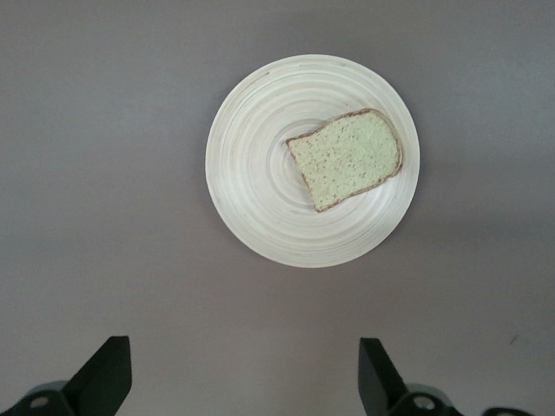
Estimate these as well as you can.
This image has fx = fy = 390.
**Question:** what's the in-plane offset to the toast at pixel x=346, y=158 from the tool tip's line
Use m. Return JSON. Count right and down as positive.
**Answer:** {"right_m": 0.119, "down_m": -0.107}

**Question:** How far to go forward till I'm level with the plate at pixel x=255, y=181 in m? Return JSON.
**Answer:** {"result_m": 0.427}

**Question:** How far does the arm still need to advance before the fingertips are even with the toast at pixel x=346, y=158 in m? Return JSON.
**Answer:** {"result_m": 0.395}

